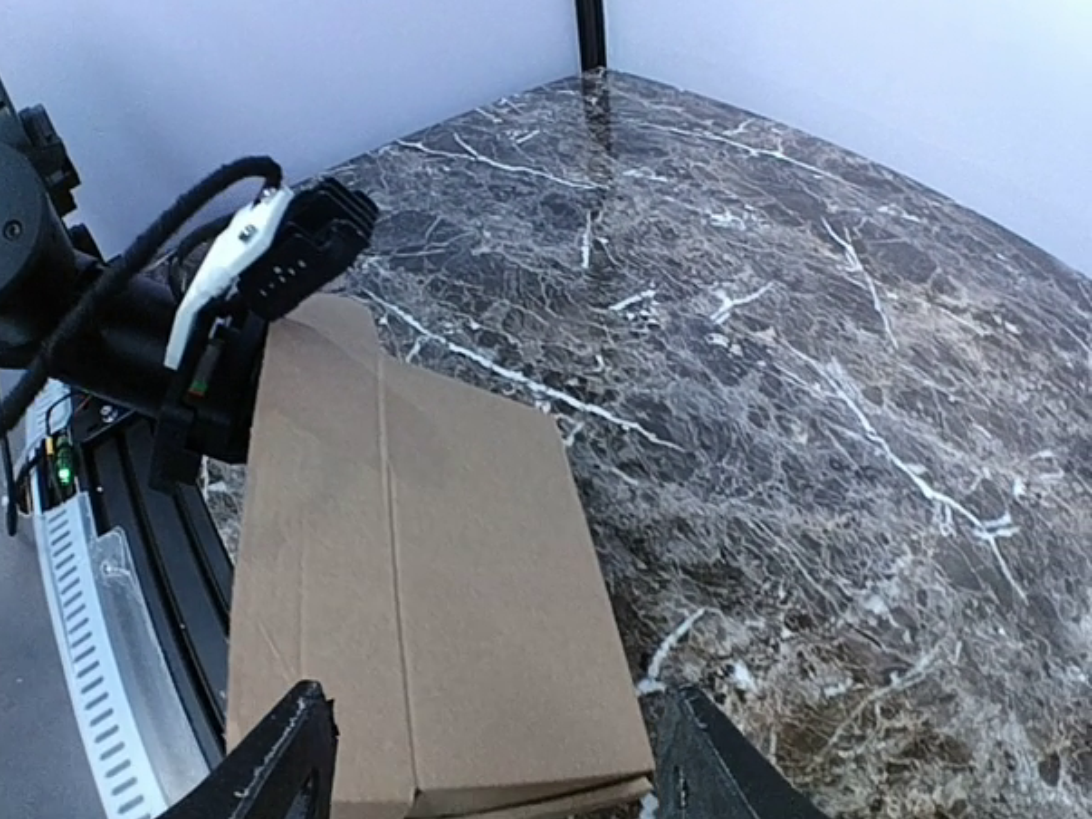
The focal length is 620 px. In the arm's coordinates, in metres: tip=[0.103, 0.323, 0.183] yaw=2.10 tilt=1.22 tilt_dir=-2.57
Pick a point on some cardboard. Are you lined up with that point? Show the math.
Cardboard: pixel (417, 571)
Going straight down, the gripper lands at: (534, 791)
Error right in the image: about -0.035 m
Error up in the image: about 0.069 m
Image right, in the arm's axes = (cos(yaw), sin(yaw)) = (cos(2.10), sin(2.10)) = (-0.505, 0.863)
Image up, in the arm's axes = (-sin(yaw), cos(yaw)) = (-0.863, -0.505)
Move = error right * image right + error up * image up = -0.035 * (-0.505, 0.863) + 0.069 * (-0.863, -0.505) = (-0.042, -0.065) m
Target = tip + move = (0.103, 0.323) + (-0.042, -0.065) = (0.061, 0.258) m
Length of the move = sqrt((-0.042)^2 + (-0.065)^2) = 0.077 m
Lined up (within 0.02 m)? 0.077 >= 0.02, so no
